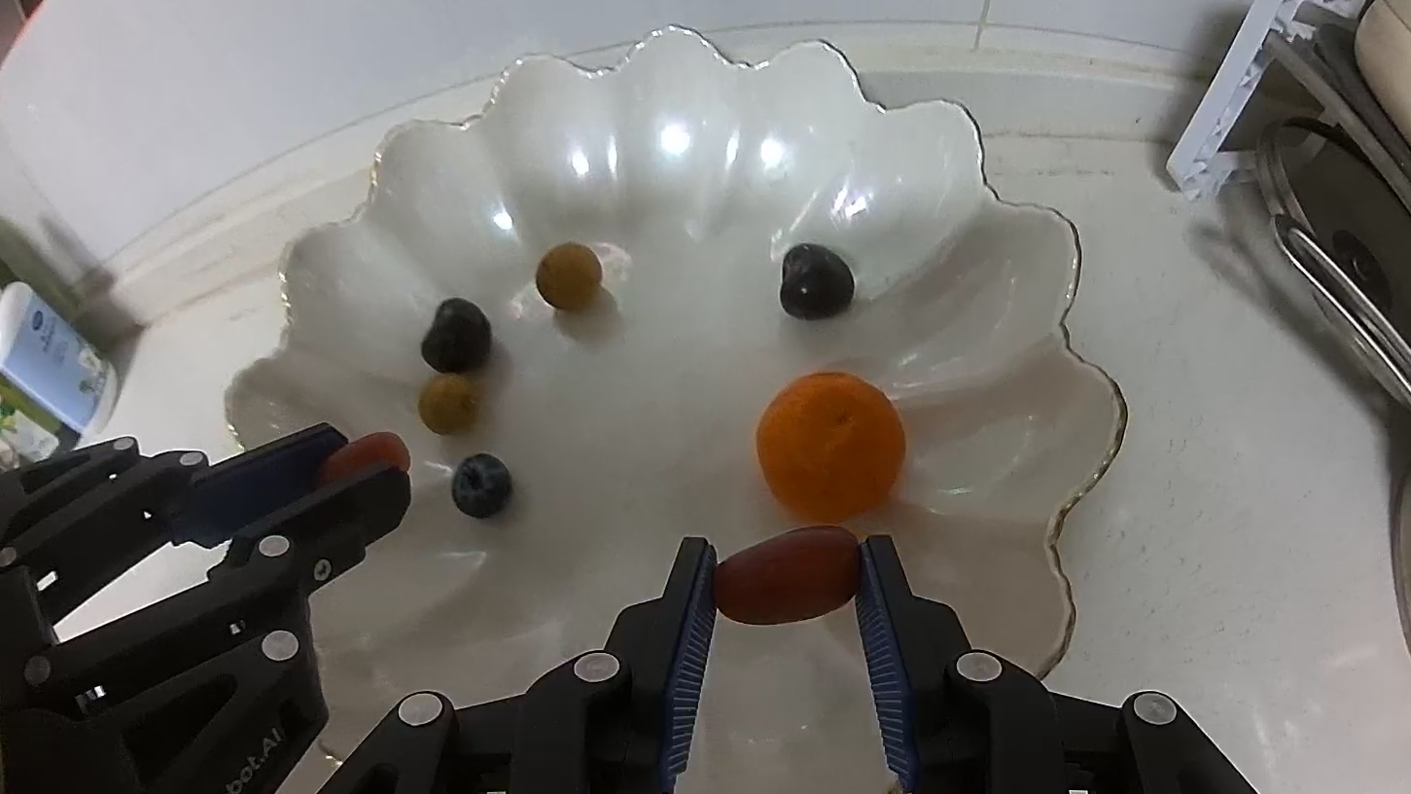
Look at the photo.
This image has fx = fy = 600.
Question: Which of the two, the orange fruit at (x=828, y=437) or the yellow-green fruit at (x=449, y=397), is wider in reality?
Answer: the orange fruit

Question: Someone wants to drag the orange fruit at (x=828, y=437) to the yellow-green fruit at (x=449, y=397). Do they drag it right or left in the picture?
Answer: left

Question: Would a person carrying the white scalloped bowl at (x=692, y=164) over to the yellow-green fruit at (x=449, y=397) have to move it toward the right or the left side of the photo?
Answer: left

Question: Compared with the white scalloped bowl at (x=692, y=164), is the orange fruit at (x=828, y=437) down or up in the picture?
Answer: down

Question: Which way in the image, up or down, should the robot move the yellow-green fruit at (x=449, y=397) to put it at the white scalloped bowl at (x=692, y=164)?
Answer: up

